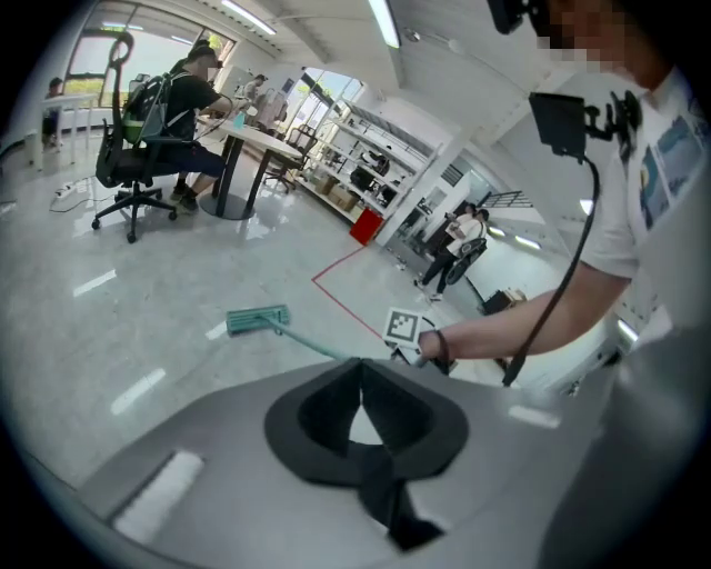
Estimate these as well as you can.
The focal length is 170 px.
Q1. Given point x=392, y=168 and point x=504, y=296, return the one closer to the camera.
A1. Point x=392, y=168.

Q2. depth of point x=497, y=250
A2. About 421 cm.

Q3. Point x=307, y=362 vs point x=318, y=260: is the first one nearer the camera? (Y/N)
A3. Y.

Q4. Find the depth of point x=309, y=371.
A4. About 9 cm.

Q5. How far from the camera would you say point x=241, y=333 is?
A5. About 71 cm.

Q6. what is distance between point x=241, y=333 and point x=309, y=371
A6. About 84 cm.

